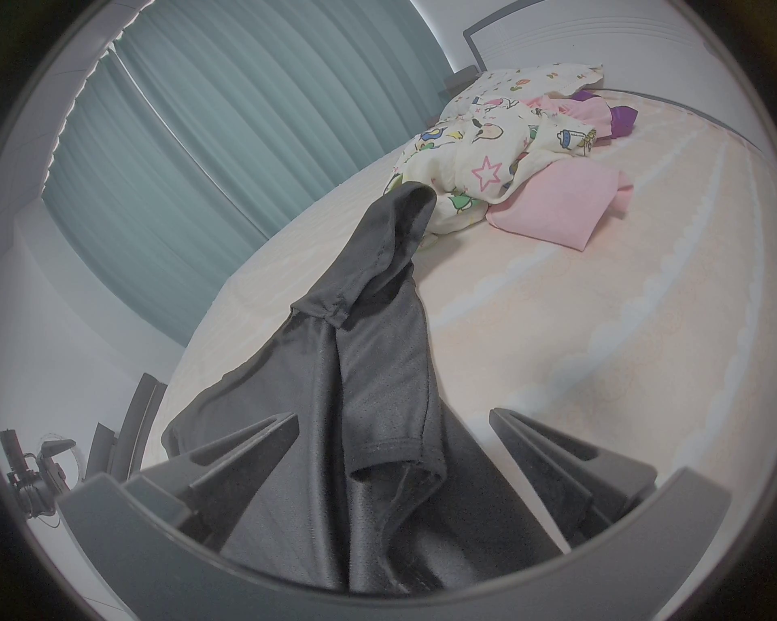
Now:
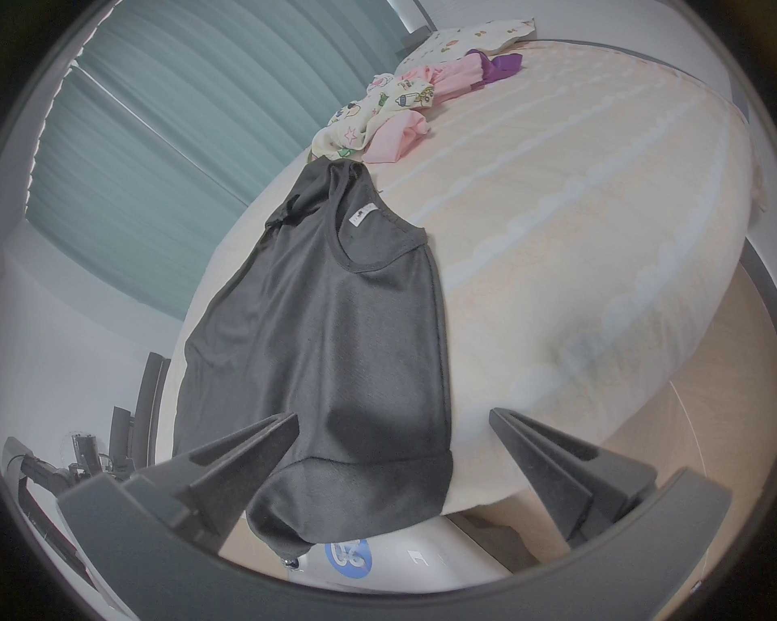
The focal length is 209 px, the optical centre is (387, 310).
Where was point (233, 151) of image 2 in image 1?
[259, 177]
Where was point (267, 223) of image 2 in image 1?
[299, 308]
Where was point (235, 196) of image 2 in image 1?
[255, 226]
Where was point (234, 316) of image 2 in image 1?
hidden
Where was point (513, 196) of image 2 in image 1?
out of view
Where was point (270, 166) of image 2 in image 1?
[297, 199]
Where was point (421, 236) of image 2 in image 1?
out of view
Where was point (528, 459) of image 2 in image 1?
on the gripper
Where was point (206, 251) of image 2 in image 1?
[217, 279]
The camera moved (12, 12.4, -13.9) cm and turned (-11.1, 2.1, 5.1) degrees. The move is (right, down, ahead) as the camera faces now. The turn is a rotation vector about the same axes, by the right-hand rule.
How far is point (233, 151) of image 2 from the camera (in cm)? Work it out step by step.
Match in image 1: (259, 177)
Lens distortion: too large to triangulate
Estimated depth ≈ 100.6 cm
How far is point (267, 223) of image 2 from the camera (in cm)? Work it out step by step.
Match in image 1: (299, 308)
Lens distortion: too large to triangulate
Estimated depth ≈ 32.6 cm
